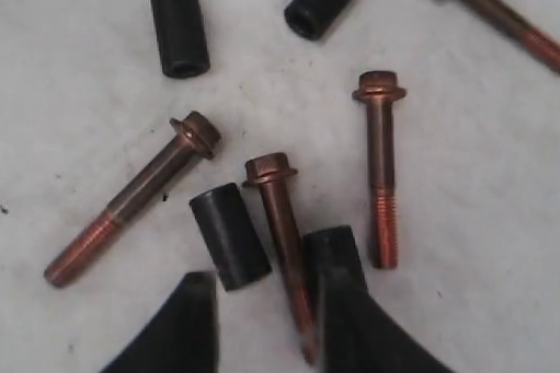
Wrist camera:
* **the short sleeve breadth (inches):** 0.7
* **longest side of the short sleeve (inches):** 1.4
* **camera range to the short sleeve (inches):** 7.2
